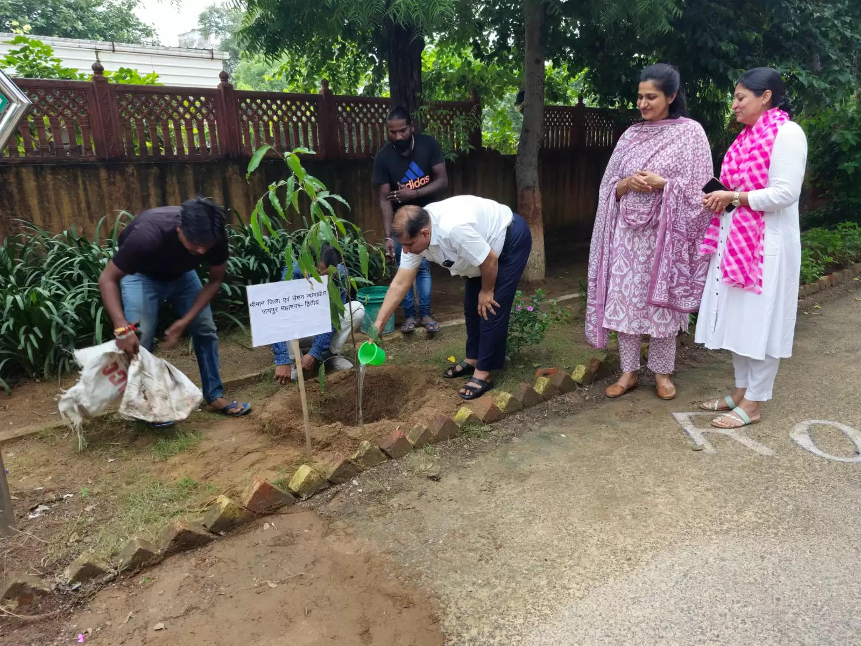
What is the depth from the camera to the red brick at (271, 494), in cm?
272.5
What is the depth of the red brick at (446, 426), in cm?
335.4
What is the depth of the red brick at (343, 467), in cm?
296.1
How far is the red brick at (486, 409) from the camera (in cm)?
357.8
